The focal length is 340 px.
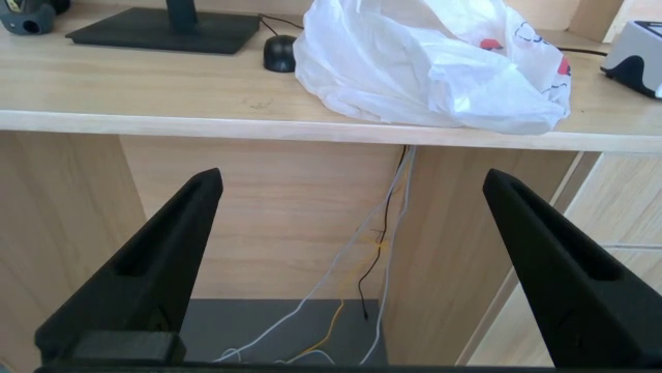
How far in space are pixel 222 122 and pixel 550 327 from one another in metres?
0.293

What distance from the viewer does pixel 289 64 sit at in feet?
1.353

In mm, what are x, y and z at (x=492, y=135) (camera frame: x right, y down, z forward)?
(157, -52, 315)

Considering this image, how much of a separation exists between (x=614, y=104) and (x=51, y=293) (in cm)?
97.6

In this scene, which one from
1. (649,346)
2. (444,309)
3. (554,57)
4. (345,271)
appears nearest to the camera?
(649,346)

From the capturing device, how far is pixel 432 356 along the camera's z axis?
728mm

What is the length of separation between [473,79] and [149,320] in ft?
0.745

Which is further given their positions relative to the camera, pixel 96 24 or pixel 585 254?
pixel 96 24

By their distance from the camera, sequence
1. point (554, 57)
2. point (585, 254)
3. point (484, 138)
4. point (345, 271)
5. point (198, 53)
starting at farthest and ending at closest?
point (345, 271), point (198, 53), point (554, 57), point (484, 138), point (585, 254)

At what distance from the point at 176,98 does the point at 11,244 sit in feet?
1.570

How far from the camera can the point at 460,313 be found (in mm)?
604

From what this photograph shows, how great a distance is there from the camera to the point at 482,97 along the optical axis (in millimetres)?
231

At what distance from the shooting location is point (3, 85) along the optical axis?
0.338m

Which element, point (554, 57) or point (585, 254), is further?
point (554, 57)

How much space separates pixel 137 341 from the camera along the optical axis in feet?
0.203

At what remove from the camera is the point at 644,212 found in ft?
1.377

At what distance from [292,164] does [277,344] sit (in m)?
0.613

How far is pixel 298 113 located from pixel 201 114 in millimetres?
93

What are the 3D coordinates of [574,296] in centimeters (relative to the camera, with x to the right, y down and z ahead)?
(6.0, 2.6, 8.0)

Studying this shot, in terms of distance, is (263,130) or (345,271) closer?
(263,130)

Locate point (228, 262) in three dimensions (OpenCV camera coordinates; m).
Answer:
(-0.328, 0.236, 1.084)

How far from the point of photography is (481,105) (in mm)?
235

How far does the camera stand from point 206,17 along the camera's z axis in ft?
1.859
